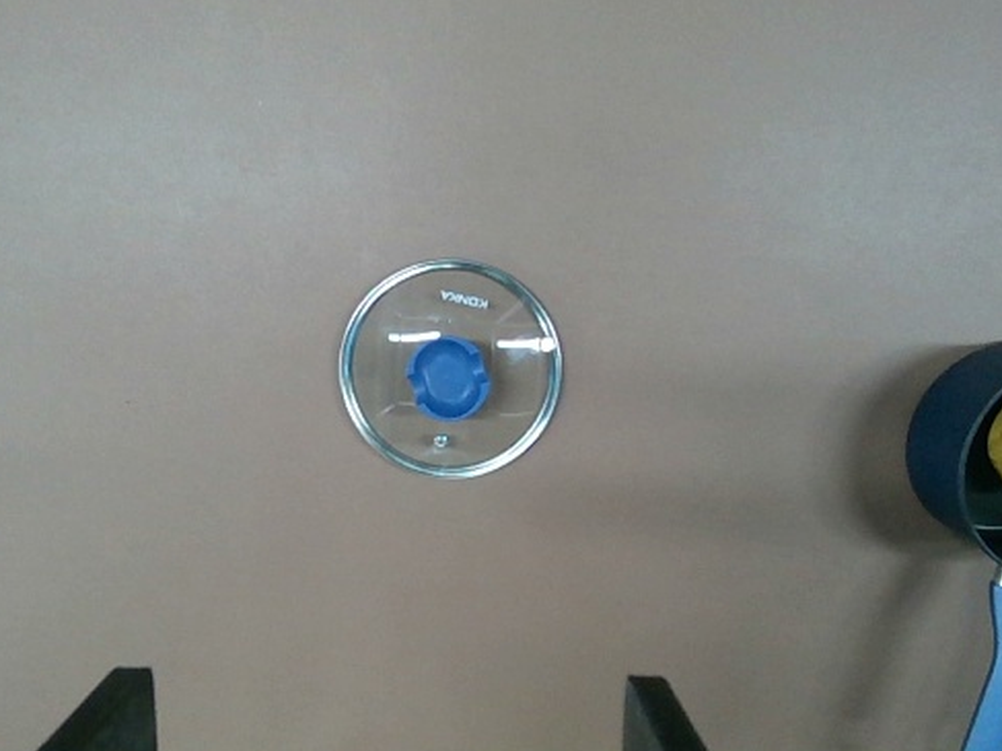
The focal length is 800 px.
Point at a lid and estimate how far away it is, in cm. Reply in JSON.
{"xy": [451, 365], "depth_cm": 57.2}
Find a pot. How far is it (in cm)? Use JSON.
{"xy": [951, 443], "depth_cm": 55.8}
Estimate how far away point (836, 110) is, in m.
0.58
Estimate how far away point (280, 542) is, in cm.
66.3
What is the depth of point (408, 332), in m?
0.62
